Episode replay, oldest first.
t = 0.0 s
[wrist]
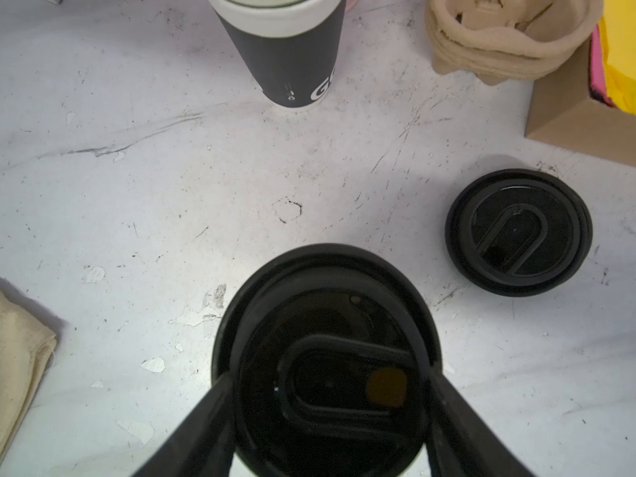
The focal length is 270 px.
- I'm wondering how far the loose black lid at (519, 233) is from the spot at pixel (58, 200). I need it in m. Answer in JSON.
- {"value_m": 0.363}
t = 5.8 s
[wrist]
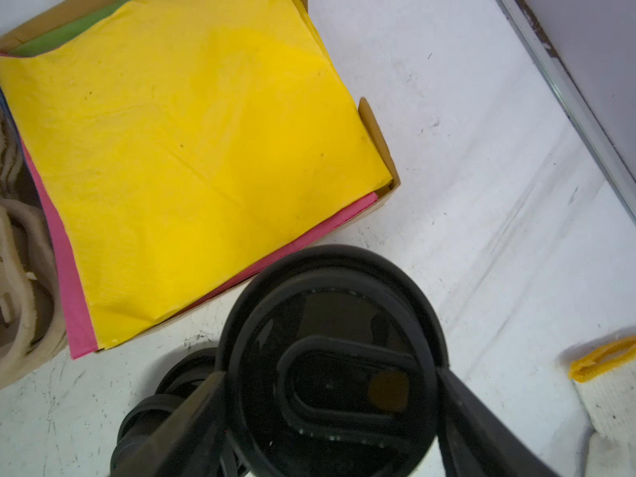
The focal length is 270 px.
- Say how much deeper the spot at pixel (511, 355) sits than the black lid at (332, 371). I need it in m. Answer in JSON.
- {"value_m": 0.110}
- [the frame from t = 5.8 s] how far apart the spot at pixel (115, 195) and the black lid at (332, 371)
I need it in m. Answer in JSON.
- {"value_m": 0.173}
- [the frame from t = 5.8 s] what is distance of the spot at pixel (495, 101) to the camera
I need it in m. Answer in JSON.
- {"value_m": 0.222}
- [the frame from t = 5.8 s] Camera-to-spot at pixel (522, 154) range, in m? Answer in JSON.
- {"value_m": 0.217}
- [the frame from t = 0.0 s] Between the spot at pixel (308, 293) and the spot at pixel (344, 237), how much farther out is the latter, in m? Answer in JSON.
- {"value_m": 0.128}
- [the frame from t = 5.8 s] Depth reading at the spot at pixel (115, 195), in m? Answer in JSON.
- {"value_m": 0.176}
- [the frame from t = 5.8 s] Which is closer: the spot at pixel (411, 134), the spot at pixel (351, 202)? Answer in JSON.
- {"value": "spot at pixel (351, 202)"}
